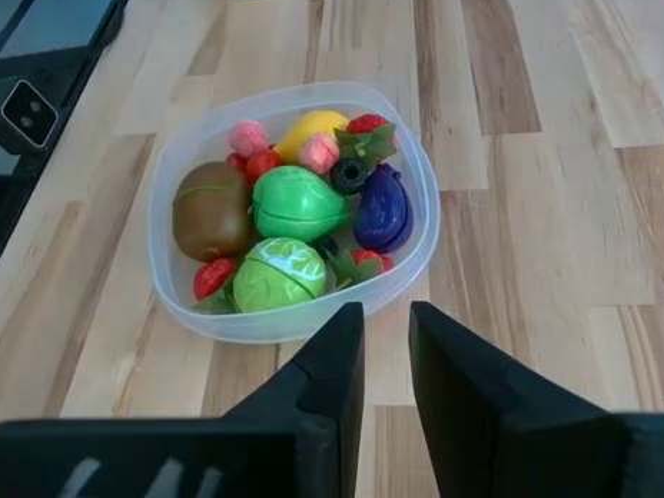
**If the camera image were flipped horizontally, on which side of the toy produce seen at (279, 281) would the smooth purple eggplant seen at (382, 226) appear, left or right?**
left

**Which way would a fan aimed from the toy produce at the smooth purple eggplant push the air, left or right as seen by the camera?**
right

